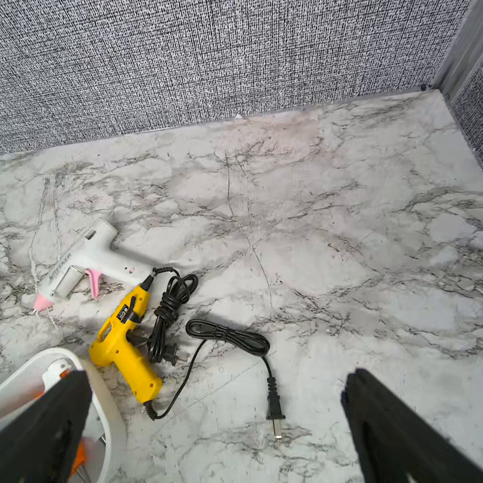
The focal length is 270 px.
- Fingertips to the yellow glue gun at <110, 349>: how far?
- 31.7 centimetres
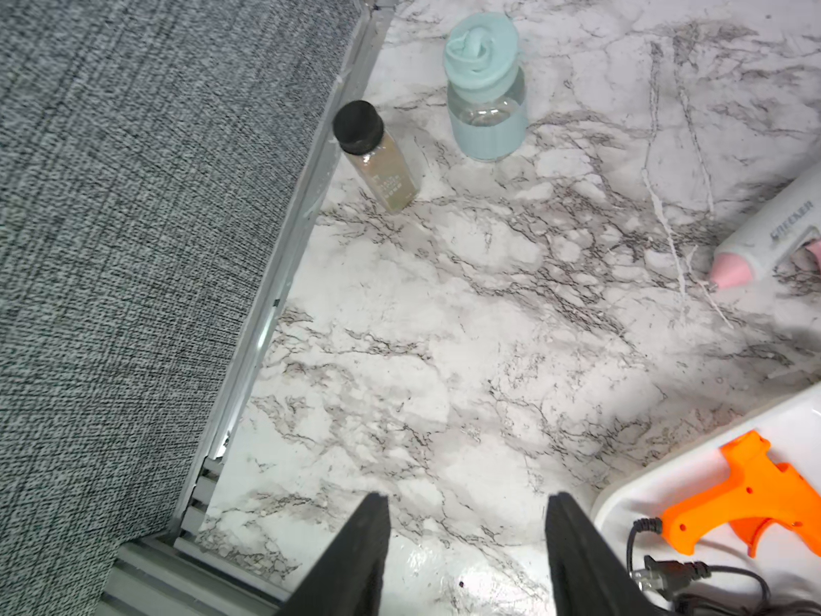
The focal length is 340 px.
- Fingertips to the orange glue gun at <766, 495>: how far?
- 28.4 centimetres
